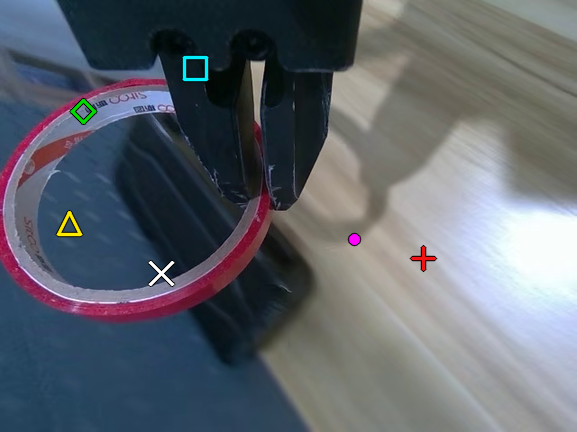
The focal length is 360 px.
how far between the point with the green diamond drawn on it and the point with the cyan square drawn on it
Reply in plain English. The estimated distance from the point with the cyan square drawn on it to the point with the green diamond drawn on it is 9.1 cm.
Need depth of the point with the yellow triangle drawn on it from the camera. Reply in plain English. The point with the yellow triangle drawn on it appears at a camera distance of 25.8 cm.
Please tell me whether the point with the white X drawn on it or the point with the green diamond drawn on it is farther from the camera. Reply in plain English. Of the point with the white X drawn on it and the point with the green diamond drawn on it, the more distant from the viewpoint is the point with the white X drawn on it.
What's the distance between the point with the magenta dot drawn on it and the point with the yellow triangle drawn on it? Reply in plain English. The Euclidean distance from the point with the magenta dot drawn on it to the point with the yellow triangle drawn on it measures 20.7 cm.
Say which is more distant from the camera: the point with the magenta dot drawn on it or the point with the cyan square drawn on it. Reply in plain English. Of the point with the magenta dot drawn on it and the point with the cyan square drawn on it, the one with the larger depth is the point with the magenta dot drawn on it.
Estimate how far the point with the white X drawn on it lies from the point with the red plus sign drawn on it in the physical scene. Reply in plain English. The 3D distance between the point with the red plus sign drawn on it and the point with the white X drawn on it comes to 18.4 cm.
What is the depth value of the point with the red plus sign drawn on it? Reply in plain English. Along the camera's viewing axis, the point with the red plus sign drawn on it is 17.2 cm out.
